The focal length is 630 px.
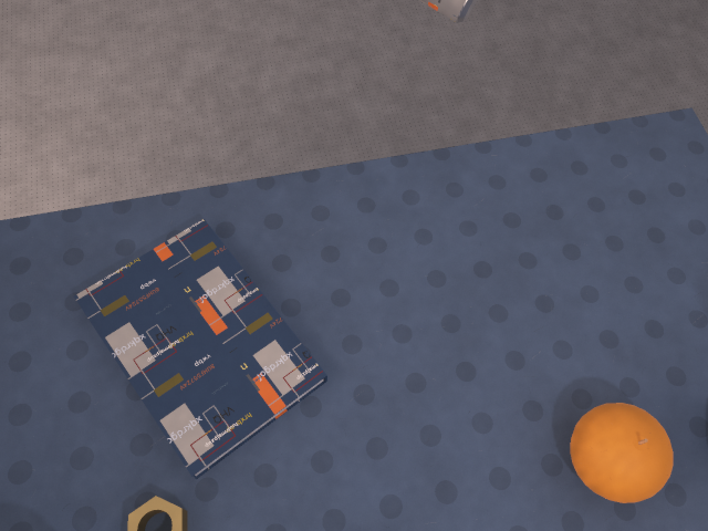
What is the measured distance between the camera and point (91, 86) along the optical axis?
180.0cm

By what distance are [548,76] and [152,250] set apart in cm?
162.6

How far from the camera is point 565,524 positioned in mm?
490

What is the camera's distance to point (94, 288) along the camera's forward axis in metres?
0.55

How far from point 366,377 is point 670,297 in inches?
11.79

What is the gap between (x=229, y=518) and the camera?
485mm

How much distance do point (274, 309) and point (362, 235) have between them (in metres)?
0.12

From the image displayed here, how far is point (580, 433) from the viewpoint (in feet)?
1.57

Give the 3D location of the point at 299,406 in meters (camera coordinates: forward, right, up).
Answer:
(0.525, -0.046, -0.118)

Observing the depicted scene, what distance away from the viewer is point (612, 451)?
1.486 ft

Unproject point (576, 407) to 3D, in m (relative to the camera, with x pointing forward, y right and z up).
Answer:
(0.532, 0.191, -0.122)

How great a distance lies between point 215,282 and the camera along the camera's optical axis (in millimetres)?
555

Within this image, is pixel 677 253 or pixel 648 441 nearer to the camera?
pixel 648 441

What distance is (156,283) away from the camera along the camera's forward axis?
0.55 metres

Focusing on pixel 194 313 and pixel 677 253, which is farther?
pixel 677 253

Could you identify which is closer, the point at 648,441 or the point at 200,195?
the point at 648,441

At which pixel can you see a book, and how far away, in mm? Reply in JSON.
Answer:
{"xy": [200, 345], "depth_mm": 529}

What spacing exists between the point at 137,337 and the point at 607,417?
1.252 ft
